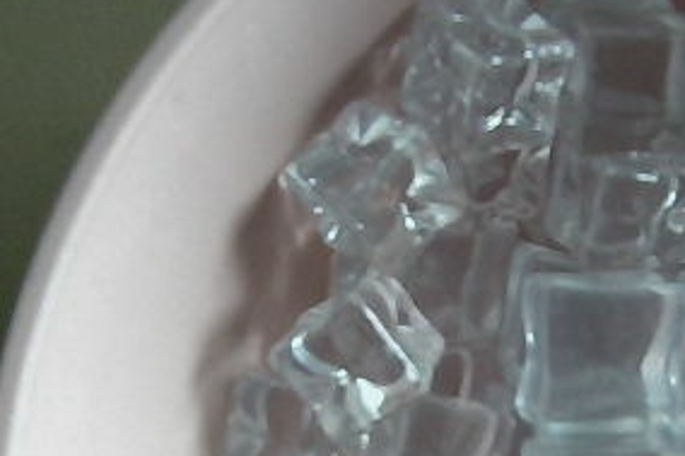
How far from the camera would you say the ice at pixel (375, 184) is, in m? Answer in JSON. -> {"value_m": 0.170}
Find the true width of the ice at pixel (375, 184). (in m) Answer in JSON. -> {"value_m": 0.022}
